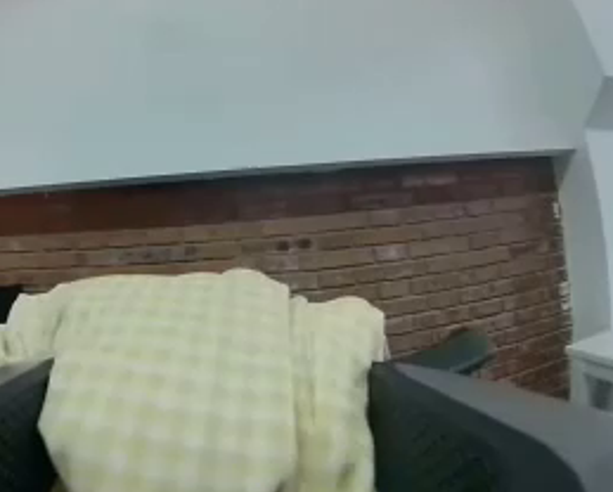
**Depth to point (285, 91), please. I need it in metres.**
1.013m

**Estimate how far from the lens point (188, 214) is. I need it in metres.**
1.067m

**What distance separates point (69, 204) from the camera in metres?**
0.984m

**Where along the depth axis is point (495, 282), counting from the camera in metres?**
1.308m

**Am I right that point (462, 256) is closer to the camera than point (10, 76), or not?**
no

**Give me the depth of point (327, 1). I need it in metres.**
1.044m

